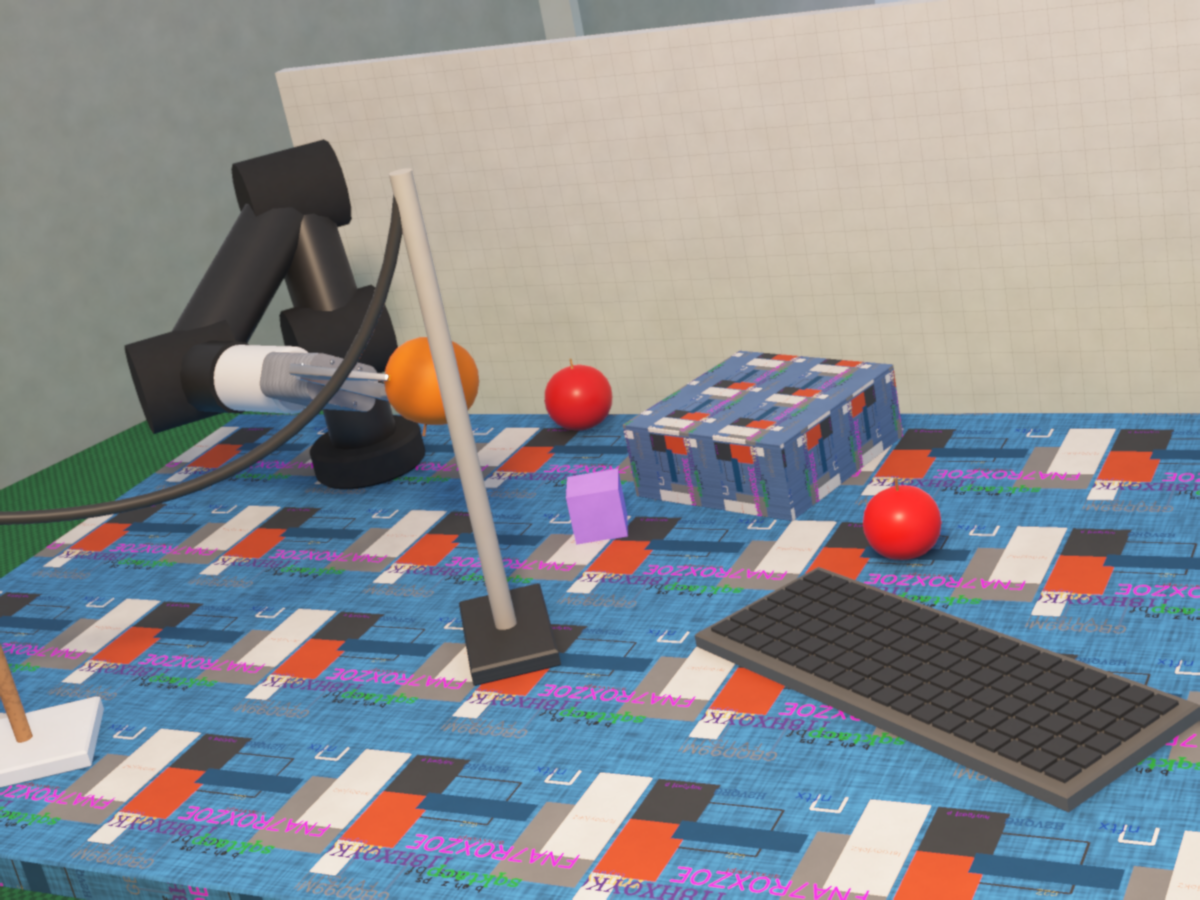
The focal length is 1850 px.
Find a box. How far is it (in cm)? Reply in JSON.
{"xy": [764, 433], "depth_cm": 157.9}
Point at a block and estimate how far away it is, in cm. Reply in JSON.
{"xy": [596, 506], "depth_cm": 160.3}
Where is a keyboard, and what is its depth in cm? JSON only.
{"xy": [952, 685], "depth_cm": 125.4}
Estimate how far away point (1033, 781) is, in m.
1.139
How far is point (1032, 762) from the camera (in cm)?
115.1
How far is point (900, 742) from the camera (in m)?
1.231
